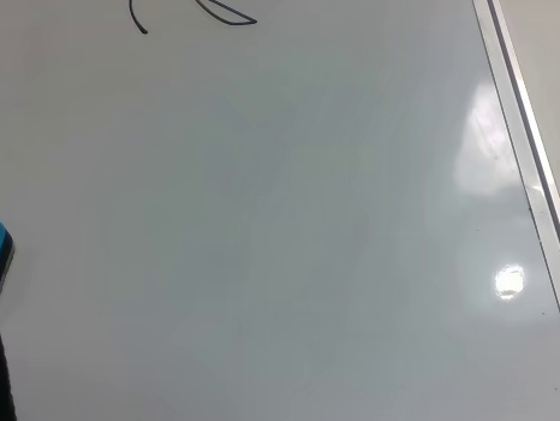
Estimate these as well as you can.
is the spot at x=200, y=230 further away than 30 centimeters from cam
yep
